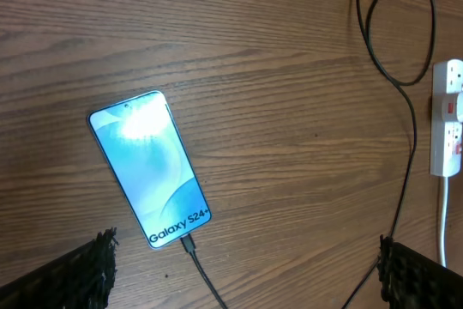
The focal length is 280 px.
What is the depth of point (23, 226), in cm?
25.5
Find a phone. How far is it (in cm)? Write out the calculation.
Position in the image: (134, 128)
Endpoints: (122, 101), (187, 232)
Size in the image = sqrt((187 - 122)^2 + (232 - 101)^2) = 146 px
Real size: about 15.7 cm
Distance = focal length * real size / size in the image = 280 * 15.7 / 146 = 30.1 cm
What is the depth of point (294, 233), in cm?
39.5
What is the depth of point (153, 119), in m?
0.29
